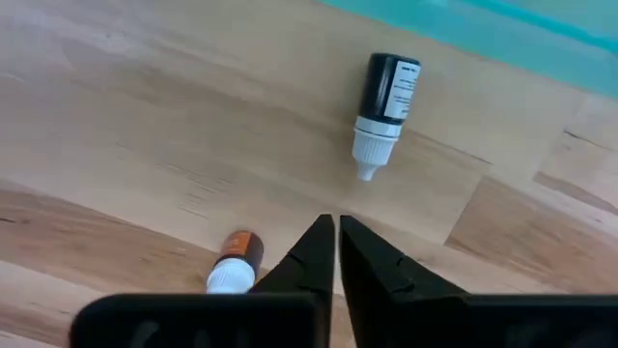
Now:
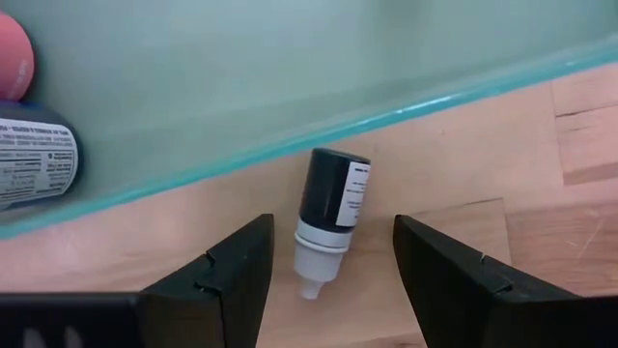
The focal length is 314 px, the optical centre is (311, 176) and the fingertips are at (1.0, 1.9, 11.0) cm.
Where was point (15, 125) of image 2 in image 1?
out of view
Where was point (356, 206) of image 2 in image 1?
[404, 101]
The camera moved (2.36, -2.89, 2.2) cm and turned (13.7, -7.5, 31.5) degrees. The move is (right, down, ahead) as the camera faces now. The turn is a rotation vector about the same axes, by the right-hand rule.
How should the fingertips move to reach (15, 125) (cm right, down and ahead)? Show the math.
In image 1: out of view, so can't triangulate
Depth by eye ≈ 9.0 cm
Right of the camera = (x - centre x) × depth / focal length = (15 - 311) × 9.0 / 314 = -8.5 cm
Down from the camera = (y - centre y) × depth / focal length = (125 - 176) × 9.0 / 314 = -1.5 cm
Offset = (right, down, depth) - fingertips = (-8.5, -1.5, 9.0) - (1.0, 1.9, 11.0) = (-9.5, -3.4, -2.0) cm
Between the fingers? no
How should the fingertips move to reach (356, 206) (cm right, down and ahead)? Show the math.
In image 1: (404, 101)
Lens distortion: small
Corrected for the turn = (404, 101) rotated by (-13.7, 7.5, -31.5) degrees = (410, 125)
Parallax in y = 125 - 206 = -81 px
Pixels from centre = 125 - 176 = -51 px
Depth = (focal length × move down - pixels from centre × move ahead) / parallax = (314 × (-2.89) - (-51) × 2.2) / (-81) = (-907.46 - (-112.2)) / (-81) = -795.26 / (-81) = 9.8 cm
Right of the camera = (x - centre x) × depth / focal length = (356 - 311) × 9.8 / 314 = 1.4 cm
Down from the camera = (y - centre y) × depth / focal length = (206 - 176) × 9.8 / 314 = 0.9 cm
Offset = (right, down, depth) - fingertips = (1.4, 0.9, 9.8) - (1.0, 1.9, 11.0) = (0.4, -1.0, -1.2) cm
Between the fingers? maybe
